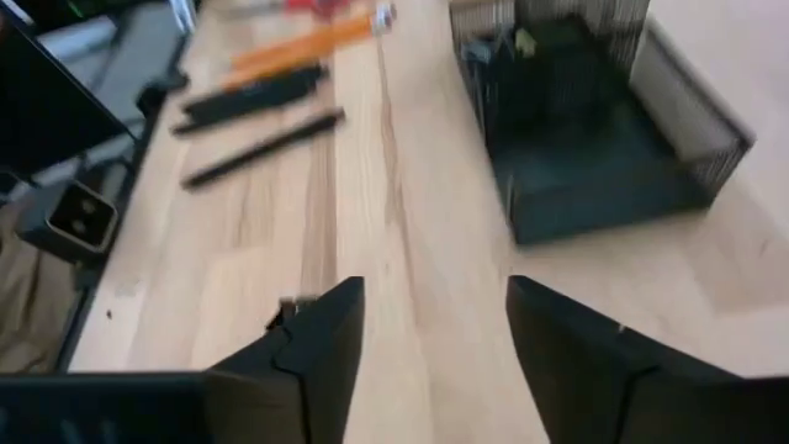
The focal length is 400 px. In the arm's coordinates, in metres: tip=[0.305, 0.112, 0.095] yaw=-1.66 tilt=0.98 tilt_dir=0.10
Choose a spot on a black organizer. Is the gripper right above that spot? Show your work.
Black organizer: at (598, 139)
Where the gripper would land: (476, 381)
Error right in the image ~ 0.092 m
Error up in the image ~ 0.141 m
Image right, in the arm's axes = (cos(yaw), sin(yaw)) = (cos(-1.66), sin(-1.66)) = (-0.089, -0.996)
Image up, in the arm's axes = (-sin(yaw), cos(yaw)) = (0.996, -0.089)
Move = error right * image right + error up * image up = 0.092 * (-0.089, -0.996) + 0.141 * (0.996, -0.089) = (0.132, -0.104) m
Goal = tip + move = (0.305, 0.112) + (0.132, -0.104) = (0.437, 0.008) m
Distance to move = sqrt(0.132**2 + (-0.104)**2) = 0.168 m
Lined up (within 0.02 m)? 0.168 >= 0.02, so no
